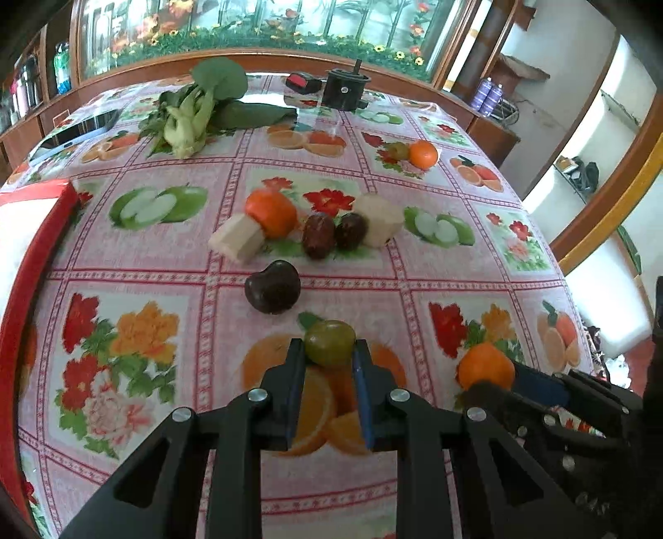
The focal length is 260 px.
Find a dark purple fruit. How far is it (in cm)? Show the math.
Position in the image: (272, 286)
Opposite edges: (250, 303), (298, 275)
Span in the image = √((298 - 250)² + (303 - 275)²) = 56 px
Actual span ≈ 2.9 cm
Depth = focal length × actual span / span in the image = 260 × 2.9 / 56 = 13.5 cm
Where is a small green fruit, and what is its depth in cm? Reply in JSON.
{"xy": [329, 343], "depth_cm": 11.5}
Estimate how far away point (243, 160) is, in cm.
20.2
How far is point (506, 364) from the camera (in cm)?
11.2
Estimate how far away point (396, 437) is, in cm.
6.6
